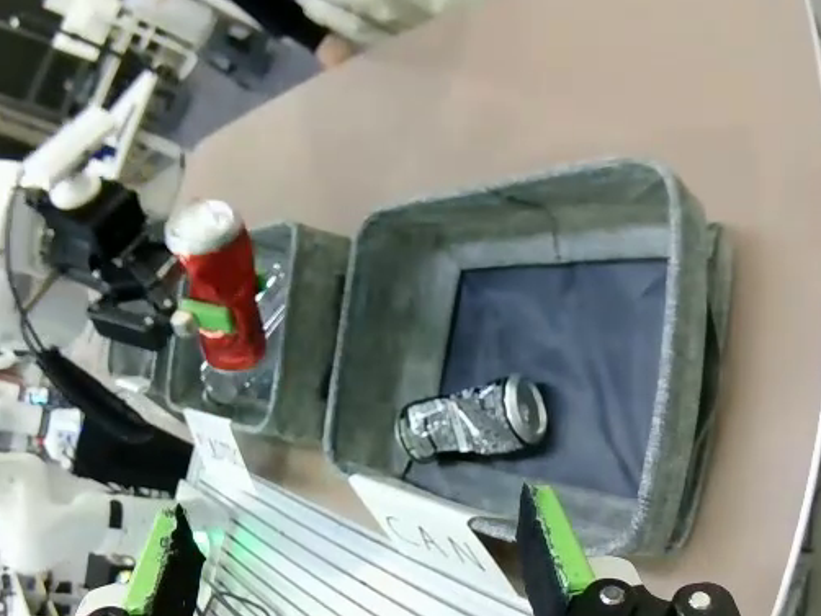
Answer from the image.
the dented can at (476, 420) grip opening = 4.9 cm.
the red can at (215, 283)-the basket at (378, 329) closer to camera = The red can.
